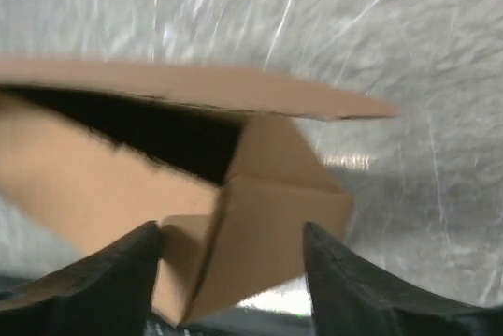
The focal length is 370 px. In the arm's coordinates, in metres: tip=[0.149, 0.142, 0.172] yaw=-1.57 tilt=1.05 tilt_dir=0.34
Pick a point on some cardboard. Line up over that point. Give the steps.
Cardboard: at (100, 148)
Going straight down, the gripper lands at: (230, 232)
Error right in the image ≈ -0.070 m
Error up in the image ≈ 0.040 m
Image right, in the arm's axes = (cos(yaw), sin(yaw)) = (cos(-1.57), sin(-1.57)) = (0.001, -1.000)
Image up, in the arm's axes = (-sin(yaw), cos(yaw)) = (1.000, 0.001)
Move = error right × image right + error up × image up = -0.070 × (0.001, -1.000) + 0.040 × (1.000, 0.001) = (0.040, 0.070) m
Goal = tip + move = (0.149, 0.142) + (0.040, 0.070) = (0.189, 0.212) m
Distance to move = √(0.040² + 0.070²) = 0.081 m
Lined up before the move (within 0.02 m)? 0.081 ≥ 0.02, so no
